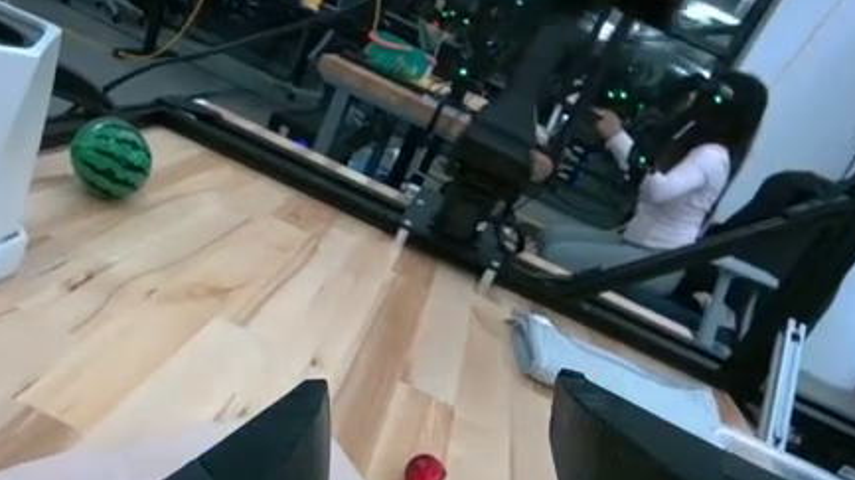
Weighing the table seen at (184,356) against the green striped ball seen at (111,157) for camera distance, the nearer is the table.
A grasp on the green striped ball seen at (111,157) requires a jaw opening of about 6.0 centimeters.
